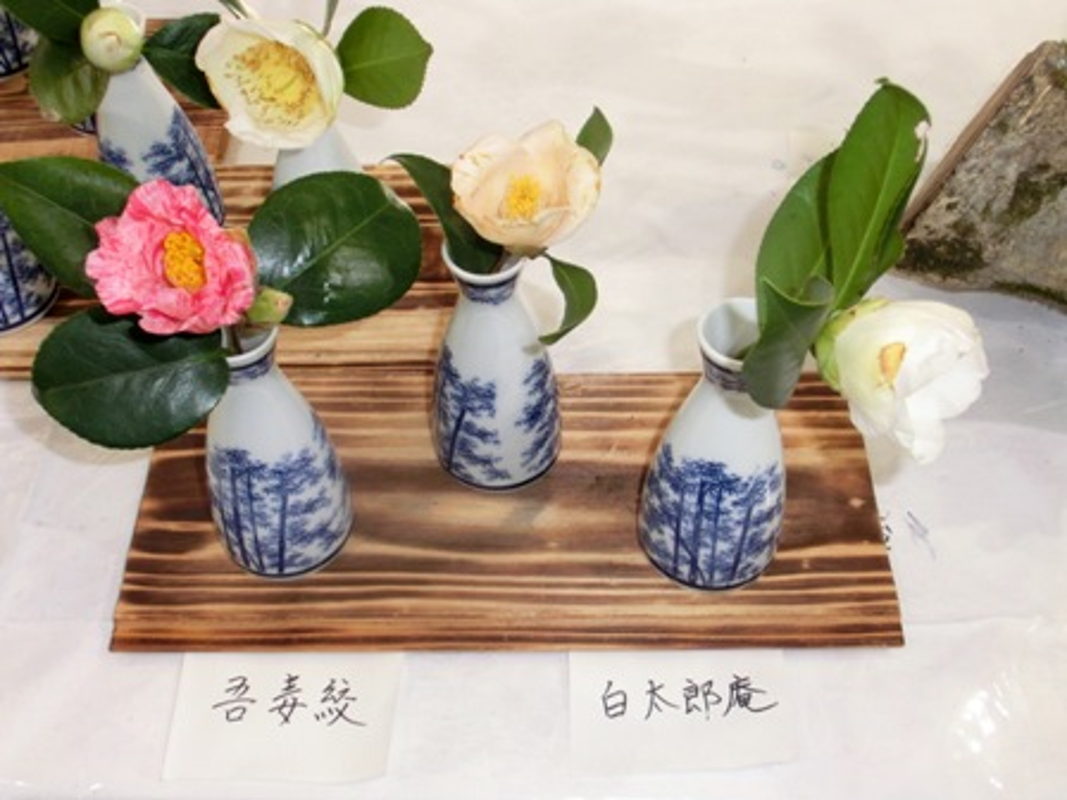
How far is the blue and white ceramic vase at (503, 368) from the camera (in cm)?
58.0
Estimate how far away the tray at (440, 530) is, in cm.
61.8
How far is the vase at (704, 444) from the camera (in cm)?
54.6
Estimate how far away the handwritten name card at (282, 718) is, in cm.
56.1
